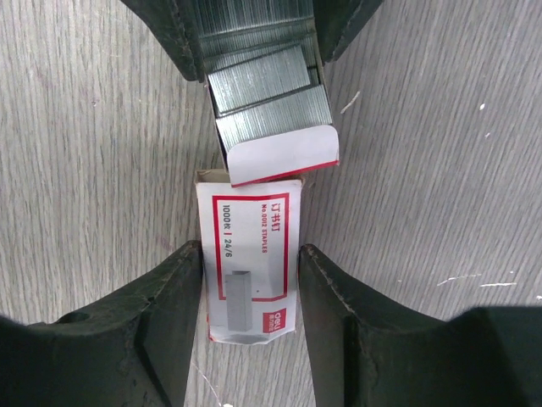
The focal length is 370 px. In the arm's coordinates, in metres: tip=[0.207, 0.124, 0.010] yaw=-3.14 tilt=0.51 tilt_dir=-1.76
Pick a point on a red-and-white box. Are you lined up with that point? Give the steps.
Red-and-white box: at (251, 212)
Where the gripper would land: (248, 252)
Gap right in the picture ≈ -0.001 m
Gap up in the picture ≈ 0.023 m
Picture right, in the arm's axes = (cos(yaw), sin(yaw)) = (cos(-3.14), sin(-3.14)) = (-1.000, -0.002)
Picture up, in the arm's axes = (-sin(yaw), cos(yaw)) = (0.002, -1.000)
Move = gap right · picture right + gap up · picture up = -0.001 · (-1.000, -0.002) + 0.023 · (0.002, -1.000) = (0.001, -0.023) m
Goal = tip + move = (0.207, 0.124) + (0.001, -0.023) = (0.208, 0.101) m
Length of the move = √(0.001² + (-0.023)²) = 0.023 m
Lined up (within 0.02 m)? 0.023 ≥ 0.02, so no
